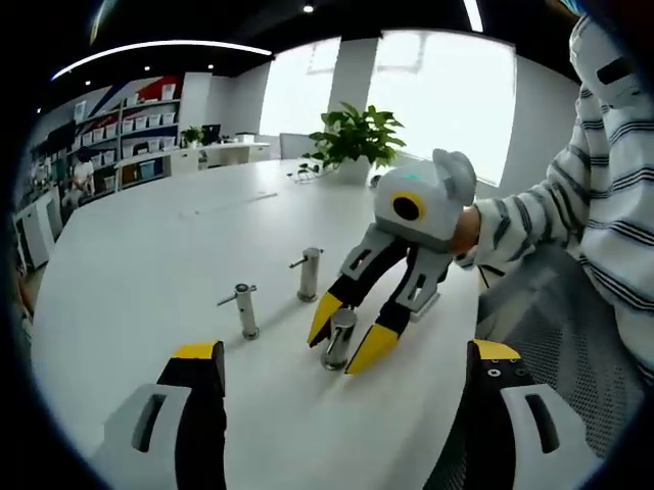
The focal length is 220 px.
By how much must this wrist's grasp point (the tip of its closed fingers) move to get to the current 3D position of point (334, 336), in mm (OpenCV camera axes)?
(-9, 7, 39)

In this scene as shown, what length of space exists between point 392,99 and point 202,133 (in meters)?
2.736

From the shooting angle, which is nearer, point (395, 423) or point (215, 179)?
point (395, 423)

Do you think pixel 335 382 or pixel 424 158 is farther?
pixel 424 158

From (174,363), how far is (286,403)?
4.56 inches

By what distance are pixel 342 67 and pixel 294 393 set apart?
135.64 inches

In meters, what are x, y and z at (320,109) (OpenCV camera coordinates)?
(-0.332, -2.191, 2.856)

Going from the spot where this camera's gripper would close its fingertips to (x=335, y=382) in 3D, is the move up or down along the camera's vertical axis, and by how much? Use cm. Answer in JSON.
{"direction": "down", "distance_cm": 6.0}

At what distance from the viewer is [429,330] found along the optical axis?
242 mm

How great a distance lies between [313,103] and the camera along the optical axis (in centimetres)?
289.0

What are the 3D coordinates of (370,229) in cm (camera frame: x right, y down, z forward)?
(2.9, -2.1, 21.6)

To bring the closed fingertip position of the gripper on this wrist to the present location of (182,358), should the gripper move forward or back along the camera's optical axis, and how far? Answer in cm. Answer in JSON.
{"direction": "back", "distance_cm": 4.8}

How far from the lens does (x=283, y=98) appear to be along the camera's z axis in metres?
3.180

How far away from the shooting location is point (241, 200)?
53.1 cm

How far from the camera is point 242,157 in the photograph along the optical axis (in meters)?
2.980

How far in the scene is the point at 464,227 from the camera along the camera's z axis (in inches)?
8.07

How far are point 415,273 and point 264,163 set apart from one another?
1182 millimetres

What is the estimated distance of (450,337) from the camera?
0.232 metres

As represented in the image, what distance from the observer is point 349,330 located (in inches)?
6.05

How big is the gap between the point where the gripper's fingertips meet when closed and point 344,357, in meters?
0.072

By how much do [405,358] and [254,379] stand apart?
151mm

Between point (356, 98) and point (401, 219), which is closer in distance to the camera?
point (401, 219)

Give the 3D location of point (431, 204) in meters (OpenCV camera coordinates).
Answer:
(0.066, -0.033, 0.146)

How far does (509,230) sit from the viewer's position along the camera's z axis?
0.682 ft

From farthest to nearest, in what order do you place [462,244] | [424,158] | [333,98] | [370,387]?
[333,98], [424,158], [462,244], [370,387]

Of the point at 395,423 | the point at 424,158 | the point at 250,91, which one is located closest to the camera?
the point at 395,423

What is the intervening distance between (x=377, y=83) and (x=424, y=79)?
0.632 m
